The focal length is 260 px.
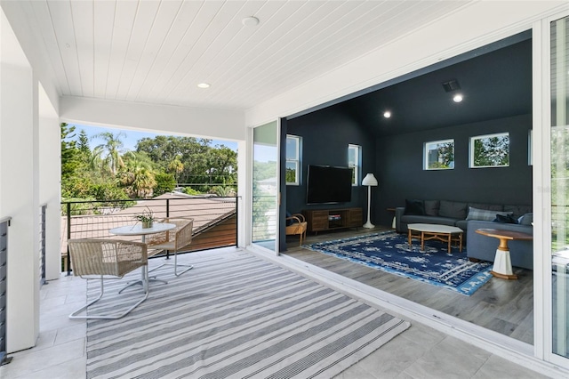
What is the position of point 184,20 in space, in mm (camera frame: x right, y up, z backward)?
(-818, 1378, -2154)

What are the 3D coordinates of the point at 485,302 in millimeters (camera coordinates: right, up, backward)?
(2106, -1176, -2754)

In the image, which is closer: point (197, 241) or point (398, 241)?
point (398, 241)

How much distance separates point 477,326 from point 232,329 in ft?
6.78

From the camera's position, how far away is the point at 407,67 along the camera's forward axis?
2.48 meters

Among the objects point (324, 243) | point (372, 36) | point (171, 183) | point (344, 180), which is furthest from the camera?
point (171, 183)

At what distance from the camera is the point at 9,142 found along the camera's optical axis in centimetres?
197

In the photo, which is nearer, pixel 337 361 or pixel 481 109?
pixel 337 361

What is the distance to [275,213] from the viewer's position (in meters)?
4.67

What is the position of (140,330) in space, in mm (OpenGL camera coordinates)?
(-1230, -1200, -2242)

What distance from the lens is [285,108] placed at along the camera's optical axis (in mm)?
4102

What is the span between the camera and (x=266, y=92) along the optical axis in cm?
404

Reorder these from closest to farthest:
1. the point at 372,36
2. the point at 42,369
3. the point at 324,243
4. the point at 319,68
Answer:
the point at 42,369 < the point at 372,36 < the point at 319,68 < the point at 324,243

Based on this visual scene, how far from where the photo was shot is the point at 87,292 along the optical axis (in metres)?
3.02

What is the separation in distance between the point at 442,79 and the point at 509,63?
1.06m

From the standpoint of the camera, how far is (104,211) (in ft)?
29.6

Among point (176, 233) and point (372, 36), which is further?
point (176, 233)

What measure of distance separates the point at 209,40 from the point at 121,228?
242 centimetres

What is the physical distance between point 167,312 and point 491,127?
7367 mm

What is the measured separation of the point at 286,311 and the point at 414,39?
9.26ft

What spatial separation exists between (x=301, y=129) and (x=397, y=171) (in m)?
3.37

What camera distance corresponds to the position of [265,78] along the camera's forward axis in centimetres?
346

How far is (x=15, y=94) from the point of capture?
1962mm
